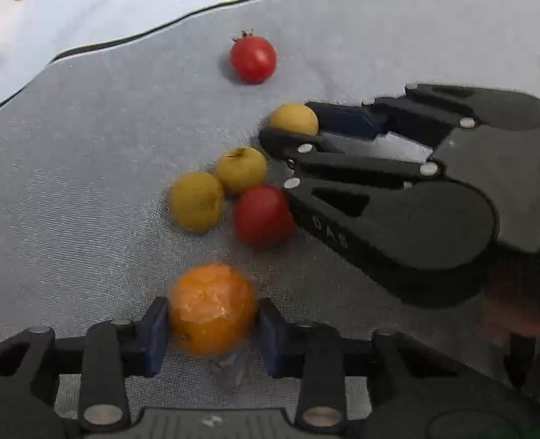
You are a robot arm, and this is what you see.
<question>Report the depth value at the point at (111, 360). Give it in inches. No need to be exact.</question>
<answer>3 in</answer>
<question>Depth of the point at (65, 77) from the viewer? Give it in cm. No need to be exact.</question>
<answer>21 cm</answer>
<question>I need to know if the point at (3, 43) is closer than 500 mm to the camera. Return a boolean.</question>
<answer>true</answer>
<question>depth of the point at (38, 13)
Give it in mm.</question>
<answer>232 mm</answer>
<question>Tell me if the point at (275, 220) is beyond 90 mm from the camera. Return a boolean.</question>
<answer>true</answer>
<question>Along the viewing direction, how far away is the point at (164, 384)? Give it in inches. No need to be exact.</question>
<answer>6 in</answer>
